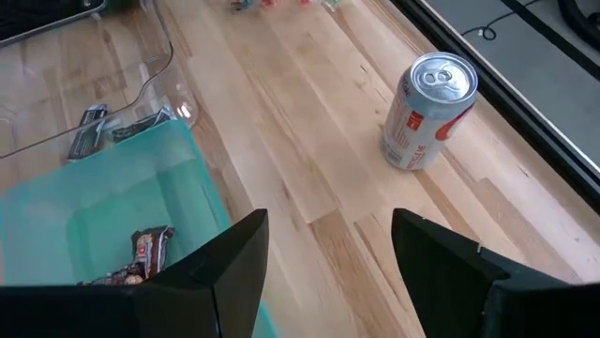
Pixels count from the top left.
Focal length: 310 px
Measured against the claw, the can seen at 436,92 lies right.
To be aimed dead at the can seen at 436,92, I should move in my camera view up.
The can seen at 436,92 lies ahead of the gripper tips, along the gripper axis, by 6.1 inches.
